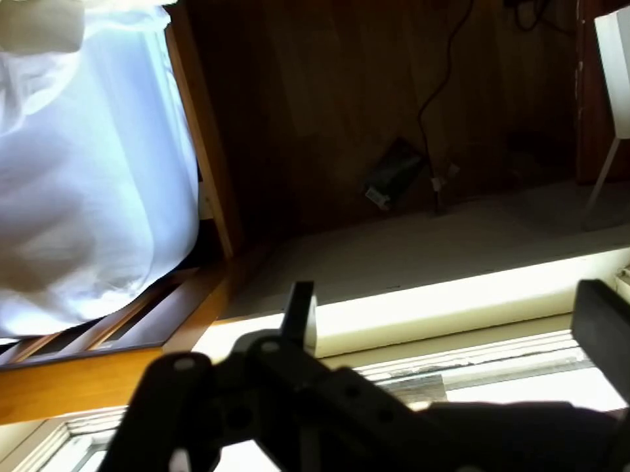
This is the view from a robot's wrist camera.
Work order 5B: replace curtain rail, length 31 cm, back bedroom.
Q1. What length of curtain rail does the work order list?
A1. The work order lists a curtain rail length of 31 cm.

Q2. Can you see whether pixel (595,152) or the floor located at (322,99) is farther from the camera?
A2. the floor located at (322,99)

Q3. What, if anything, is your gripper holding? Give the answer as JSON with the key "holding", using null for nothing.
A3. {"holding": null}

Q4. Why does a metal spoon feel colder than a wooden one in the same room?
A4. Metal conducts heat away from your hand faster than wood does.

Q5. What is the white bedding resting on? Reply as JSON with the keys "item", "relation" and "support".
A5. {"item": "white bedding", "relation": "on", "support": "wooden bed frame"}

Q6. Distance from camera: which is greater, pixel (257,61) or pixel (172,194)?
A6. pixel (257,61)

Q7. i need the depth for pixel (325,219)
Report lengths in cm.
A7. 138 centimeters

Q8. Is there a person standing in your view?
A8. No, there isn't.

